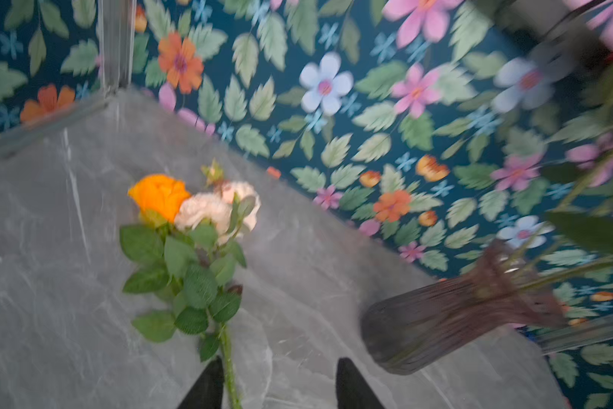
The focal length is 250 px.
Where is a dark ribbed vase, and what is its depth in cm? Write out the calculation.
Position in the image: (416, 326)
Edges: (362, 335), (516, 287)
Size in the image = sqrt((516 - 362)**2 + (335 - 287)**2) = 161 px
True size ~ 20.9 cm
Distance = focal length * true size / size in the image = 250 * 20.9 / 161 = 32.5 cm
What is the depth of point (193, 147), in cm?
46.9
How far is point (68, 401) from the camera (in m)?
0.215
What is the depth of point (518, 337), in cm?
65.7
